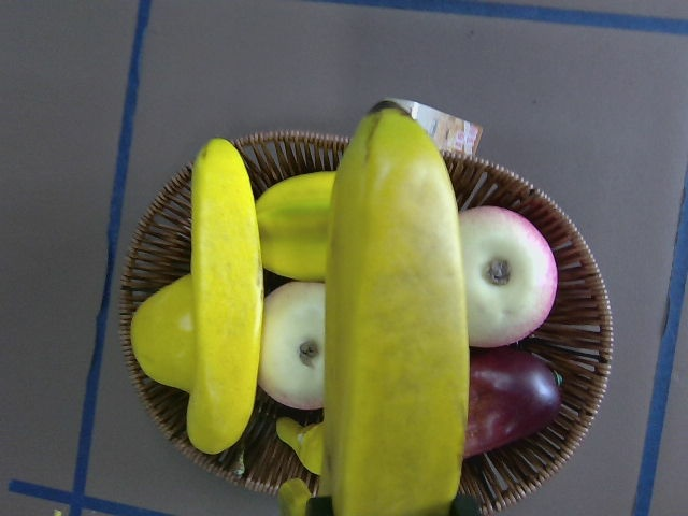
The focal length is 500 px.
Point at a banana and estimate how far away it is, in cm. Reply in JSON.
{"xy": [395, 298], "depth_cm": 11.2}
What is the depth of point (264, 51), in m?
0.365
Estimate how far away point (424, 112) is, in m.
0.344
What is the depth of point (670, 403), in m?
0.332
